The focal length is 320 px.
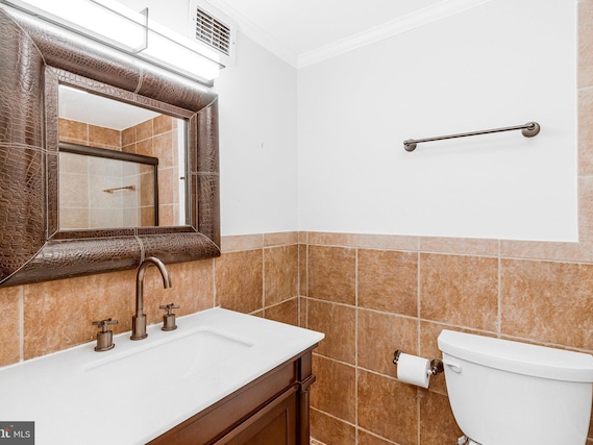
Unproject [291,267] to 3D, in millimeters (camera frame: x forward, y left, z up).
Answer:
(1849, 30, -257)

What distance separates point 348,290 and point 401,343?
1.18ft

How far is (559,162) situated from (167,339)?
5.08 feet

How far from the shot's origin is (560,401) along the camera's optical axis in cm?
106

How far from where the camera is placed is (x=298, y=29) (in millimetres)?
1622

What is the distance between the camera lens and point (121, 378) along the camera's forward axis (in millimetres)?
923

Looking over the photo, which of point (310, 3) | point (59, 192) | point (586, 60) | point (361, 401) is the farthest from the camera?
point (361, 401)

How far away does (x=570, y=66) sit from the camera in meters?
1.18

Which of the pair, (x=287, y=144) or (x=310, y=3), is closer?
(x=310, y=3)

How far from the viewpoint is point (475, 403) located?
1.19 m

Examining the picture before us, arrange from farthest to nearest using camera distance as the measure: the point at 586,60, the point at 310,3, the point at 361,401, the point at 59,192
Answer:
the point at 361,401 → the point at 310,3 → the point at 586,60 → the point at 59,192

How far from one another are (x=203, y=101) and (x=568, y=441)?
177 cm

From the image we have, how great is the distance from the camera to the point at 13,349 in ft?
2.85

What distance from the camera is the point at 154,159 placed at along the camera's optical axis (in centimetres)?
120

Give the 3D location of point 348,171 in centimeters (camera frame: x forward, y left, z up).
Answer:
(173, -28, 27)

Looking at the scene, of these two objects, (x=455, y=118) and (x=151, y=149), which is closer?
(x=151, y=149)

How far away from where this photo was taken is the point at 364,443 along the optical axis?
5.46 feet

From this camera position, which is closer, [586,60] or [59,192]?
[59,192]

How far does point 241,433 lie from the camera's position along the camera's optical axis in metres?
0.84

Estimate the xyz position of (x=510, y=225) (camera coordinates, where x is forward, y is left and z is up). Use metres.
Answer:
(1.30, -0.86, -0.01)

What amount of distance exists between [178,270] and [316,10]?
129cm

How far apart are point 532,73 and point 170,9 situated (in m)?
1.41

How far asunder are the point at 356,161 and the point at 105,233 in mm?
1201
